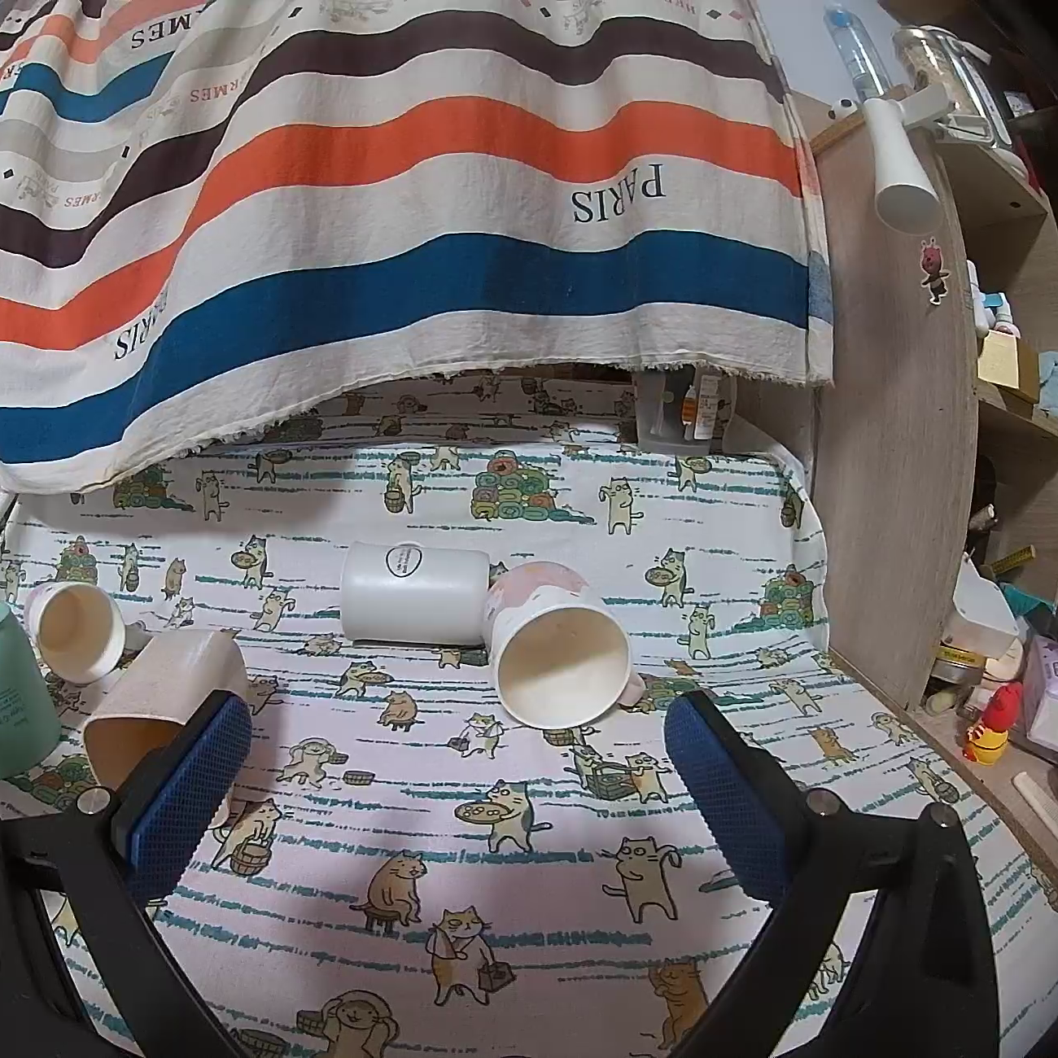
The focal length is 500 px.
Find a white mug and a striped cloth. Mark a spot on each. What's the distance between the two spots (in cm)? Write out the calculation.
White mug: pixel (561, 655), depth: about 31.9 cm
Striped cloth: pixel (190, 225), depth: about 32.9 cm
Gap across the image: about 47.2 cm
Depth gap = 32.9 - 31.9 = 1.0 cm
Straight-line distance = sqrt(gap across the image^2 + depth gap^2) = sqrt(47.2^2 + 1.0^2) = 47.2 cm
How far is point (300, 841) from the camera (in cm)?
19.6
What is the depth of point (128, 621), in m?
0.41
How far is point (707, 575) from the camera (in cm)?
42.4
